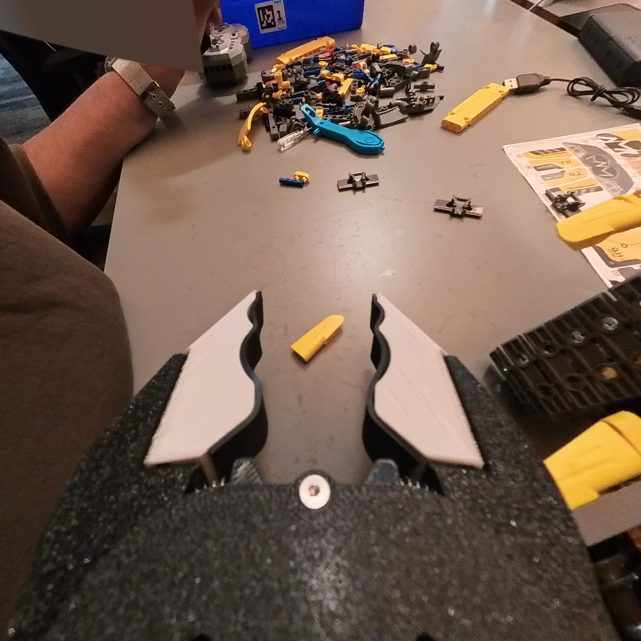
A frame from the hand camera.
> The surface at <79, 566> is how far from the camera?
4.6 centimeters.
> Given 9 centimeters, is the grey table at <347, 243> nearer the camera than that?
Nope.
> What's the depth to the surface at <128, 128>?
29.8 centimeters.
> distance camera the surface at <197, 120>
33.2 centimeters.
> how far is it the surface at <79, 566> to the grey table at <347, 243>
21.5 centimeters.
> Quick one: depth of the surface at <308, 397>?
16.8 centimeters.
